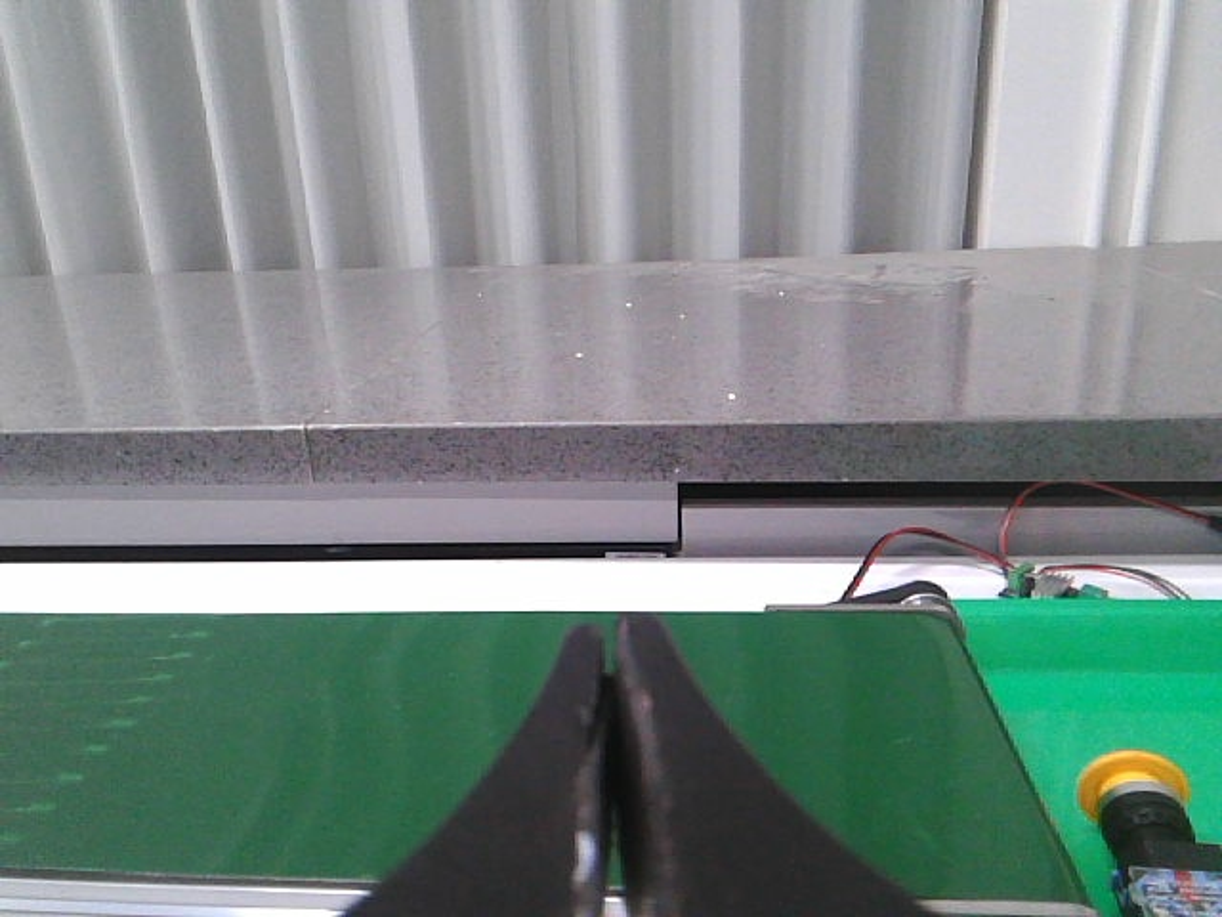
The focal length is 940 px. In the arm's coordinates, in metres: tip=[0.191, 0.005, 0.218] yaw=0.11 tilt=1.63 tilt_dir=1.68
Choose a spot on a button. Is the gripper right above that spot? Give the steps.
Button: pixel (1146, 814)
Going straight down, the gripper lands: below the image
Offset right in the image ~ 0.176 m
Offset up in the image ~ 0.178 m
Image right, in the arm's axes = (cos(yaw), sin(yaw)) = (cos(0.11), sin(0.11)) = (0.994, 0.110)
Image up, in the arm's axes = (-sin(yaw), cos(yaw)) = (-0.110, 0.994)
Move = offset right * image right + offset up * image up = 0.176 * (0.994, 0.110) + 0.178 * (-0.110, 0.994) = (0.155, 0.196) m
New position = tip + move = (0.191, 0.005) + (0.155, 0.196) = (0.346, 0.201) m
Distance to move = sqrt(0.155**2 + 0.196**2) = 0.250 m
Lined up (within 0.02 m)? 0.250 >= 0.02, so no
